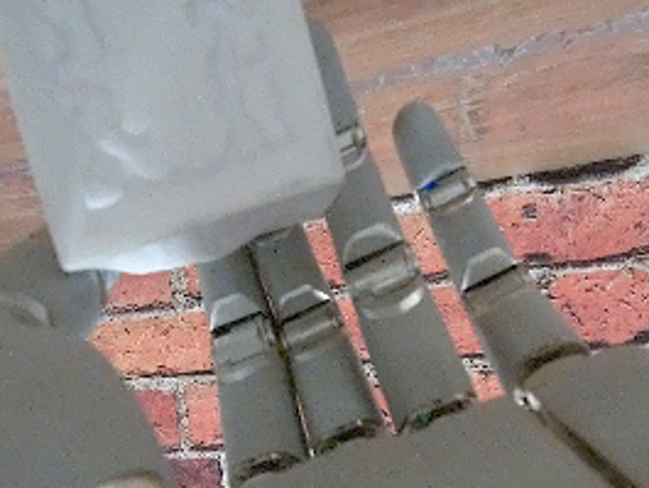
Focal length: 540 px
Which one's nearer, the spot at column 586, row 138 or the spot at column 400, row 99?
The spot at column 400, row 99 is nearer.
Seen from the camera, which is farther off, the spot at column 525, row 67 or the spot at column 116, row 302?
It's the spot at column 116, row 302.
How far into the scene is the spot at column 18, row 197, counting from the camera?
Around 345 mm.
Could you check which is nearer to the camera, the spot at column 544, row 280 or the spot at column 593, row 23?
The spot at column 593, row 23 is in front.
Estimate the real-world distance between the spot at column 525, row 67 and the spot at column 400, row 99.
Just about 55 mm.
